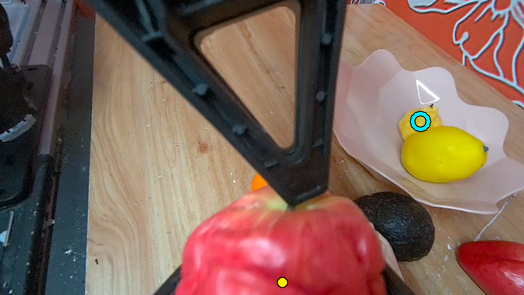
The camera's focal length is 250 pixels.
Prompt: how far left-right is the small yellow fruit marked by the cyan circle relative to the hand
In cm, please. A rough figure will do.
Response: 18 right

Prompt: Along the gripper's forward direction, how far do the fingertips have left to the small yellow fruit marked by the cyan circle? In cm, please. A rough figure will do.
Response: 24

